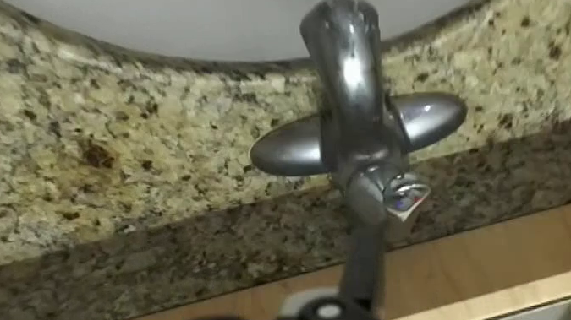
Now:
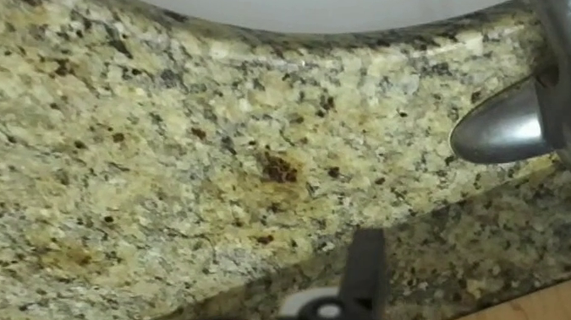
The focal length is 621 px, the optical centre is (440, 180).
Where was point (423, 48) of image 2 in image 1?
[238, 79]
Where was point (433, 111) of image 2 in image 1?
[239, 127]
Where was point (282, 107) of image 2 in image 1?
[111, 105]
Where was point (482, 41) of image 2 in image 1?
[284, 83]
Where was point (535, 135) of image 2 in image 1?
[316, 158]
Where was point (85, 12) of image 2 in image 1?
out of view
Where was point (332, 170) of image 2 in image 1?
[146, 163]
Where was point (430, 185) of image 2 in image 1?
[229, 186]
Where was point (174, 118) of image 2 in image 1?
[10, 99]
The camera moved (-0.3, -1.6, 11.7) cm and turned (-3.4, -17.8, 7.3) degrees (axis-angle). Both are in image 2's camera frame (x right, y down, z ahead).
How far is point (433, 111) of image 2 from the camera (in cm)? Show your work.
Same point in image 1: (239, 127)
Lens distortion: small
With the camera's turn undone = (239, 127) rotated by (3.4, 17.8, -7.3) degrees = (430, 106)
Disparity in y = 106 − 111 = -5 px, too small to triangulate
Depth ≈ 33.6 cm
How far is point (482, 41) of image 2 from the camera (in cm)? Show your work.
Same point in image 1: (284, 83)
Lens distortion: small
With the camera's turn undone = (284, 83) rotated by (3.4, 17.8, -7.3) degrees = (466, 56)
Disparity in x = 466 − 482 = -16 px
Pixels from centre = 466 − 440 = 26 px
Depth = (focal length × move right − pixels from centre × move ahead) / disparity = (621 × (-0.3) − 26 × 11.7) / (-16) = (-186.3 − 304.2) / (-16) = -490.5 / (-16) = 30.7 cm
